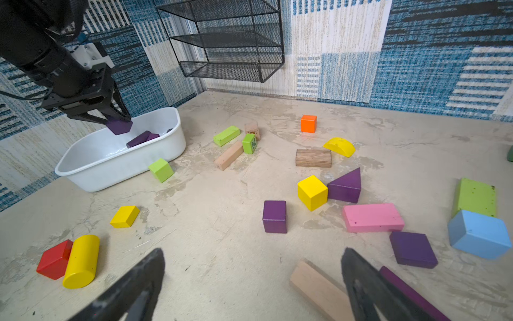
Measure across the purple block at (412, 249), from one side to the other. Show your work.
True size ≈ 3.3 cm
Edges: (411, 265), (415, 233)
Size in pixels = √((415 − 411)² + (265 − 233)²) = 32 px
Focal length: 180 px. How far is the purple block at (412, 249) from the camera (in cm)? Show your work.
Depth = focal length × true size / size in pixels = 180 × 3.3 / 32 = 18.6 cm
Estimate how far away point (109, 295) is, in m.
0.068
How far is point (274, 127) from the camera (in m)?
0.440
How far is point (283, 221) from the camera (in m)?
0.225
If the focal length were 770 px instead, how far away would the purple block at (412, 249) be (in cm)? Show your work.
Depth = focal length × true size / size in pixels = 770 × 3.3 / 32 = 79.4 cm
